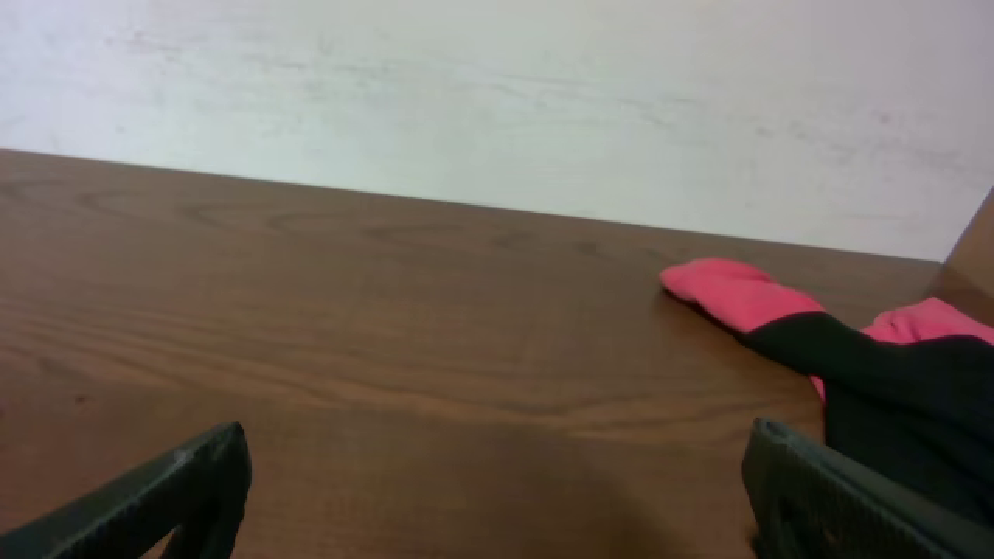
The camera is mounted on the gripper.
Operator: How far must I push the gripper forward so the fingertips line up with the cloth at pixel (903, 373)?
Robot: Approximately 0.226 meters.
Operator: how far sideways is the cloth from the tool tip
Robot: Right 0.291 meters.
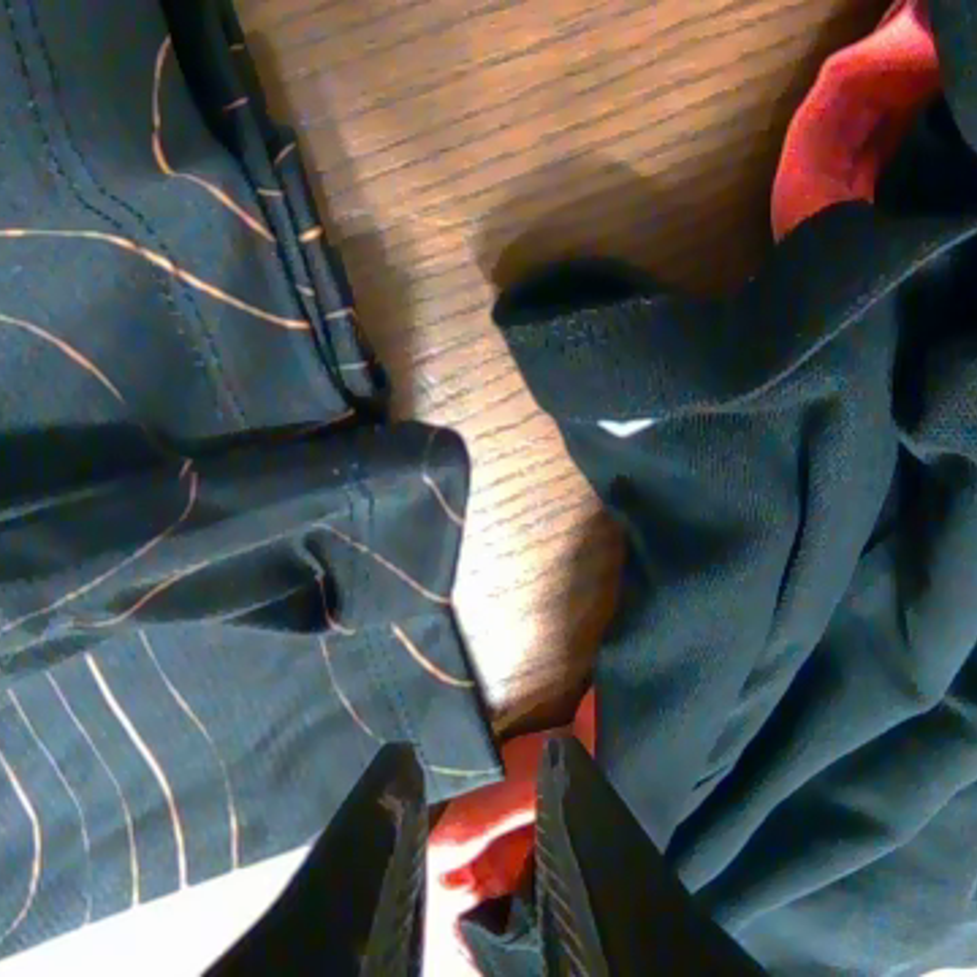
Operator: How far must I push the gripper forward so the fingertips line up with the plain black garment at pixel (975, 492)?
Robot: Approximately 0.067 meters.
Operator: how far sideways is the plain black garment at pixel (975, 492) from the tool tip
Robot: Right 0.087 meters.
